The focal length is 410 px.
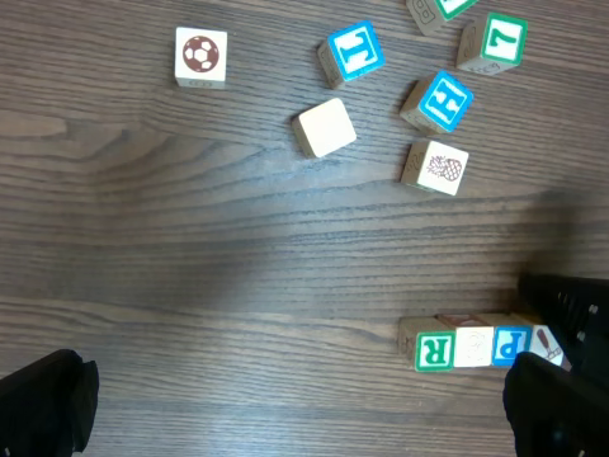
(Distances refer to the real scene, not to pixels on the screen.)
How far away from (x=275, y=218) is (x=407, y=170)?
0.336 ft

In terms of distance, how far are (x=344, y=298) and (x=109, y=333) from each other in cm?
17.3

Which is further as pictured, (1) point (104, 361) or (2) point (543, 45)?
(2) point (543, 45)

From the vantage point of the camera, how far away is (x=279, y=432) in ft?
1.05

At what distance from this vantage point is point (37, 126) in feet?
0.86

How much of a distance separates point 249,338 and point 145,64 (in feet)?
0.67

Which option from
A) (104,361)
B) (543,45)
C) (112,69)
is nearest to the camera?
(112,69)

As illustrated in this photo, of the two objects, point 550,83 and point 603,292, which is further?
point 550,83

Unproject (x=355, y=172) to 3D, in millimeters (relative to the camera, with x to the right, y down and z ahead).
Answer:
(37, -41, 305)

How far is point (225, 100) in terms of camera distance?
28.1 centimetres

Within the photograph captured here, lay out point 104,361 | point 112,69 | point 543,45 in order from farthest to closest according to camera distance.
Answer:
point 543,45
point 104,361
point 112,69

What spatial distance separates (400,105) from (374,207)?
0.08m

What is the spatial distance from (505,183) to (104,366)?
332 mm

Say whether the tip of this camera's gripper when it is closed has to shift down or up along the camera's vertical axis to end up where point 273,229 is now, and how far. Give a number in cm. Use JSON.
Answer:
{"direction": "up", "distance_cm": 3.3}

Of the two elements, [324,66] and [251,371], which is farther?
[251,371]

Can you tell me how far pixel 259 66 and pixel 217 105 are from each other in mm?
40

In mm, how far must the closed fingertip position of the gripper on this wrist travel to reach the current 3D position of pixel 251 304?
212

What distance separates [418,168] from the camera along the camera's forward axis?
288mm

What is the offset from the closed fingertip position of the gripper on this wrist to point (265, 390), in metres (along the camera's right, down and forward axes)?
(-0.025, 0.090, 0.219)

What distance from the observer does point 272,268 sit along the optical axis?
30.2 centimetres

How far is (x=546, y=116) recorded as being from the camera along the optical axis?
32.8 cm

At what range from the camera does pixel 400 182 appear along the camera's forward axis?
31.2cm

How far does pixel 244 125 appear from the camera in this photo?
28.6cm

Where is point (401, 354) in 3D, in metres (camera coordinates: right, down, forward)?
(0.077, 0.101, 0.331)

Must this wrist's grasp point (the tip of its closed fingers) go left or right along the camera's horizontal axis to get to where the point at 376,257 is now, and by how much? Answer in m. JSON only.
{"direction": "right", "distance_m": 0.059}

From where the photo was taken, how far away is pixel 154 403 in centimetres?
29.9

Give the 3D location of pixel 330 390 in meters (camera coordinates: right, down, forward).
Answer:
(0.020, 0.127, 0.324)
